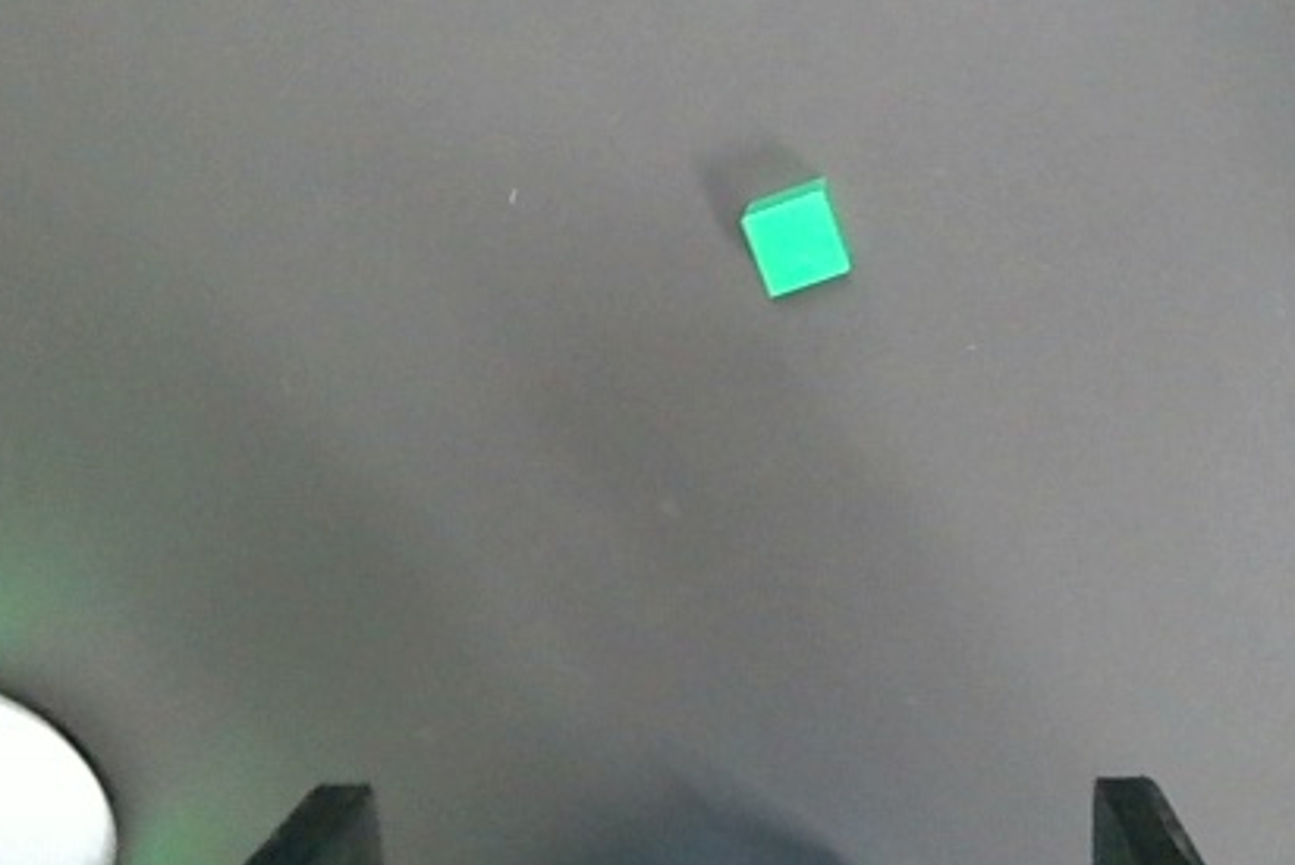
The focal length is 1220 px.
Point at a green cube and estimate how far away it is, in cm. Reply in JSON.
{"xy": [790, 228], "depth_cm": 52.0}
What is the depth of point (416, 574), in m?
0.598
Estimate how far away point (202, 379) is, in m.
0.568
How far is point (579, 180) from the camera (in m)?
0.532
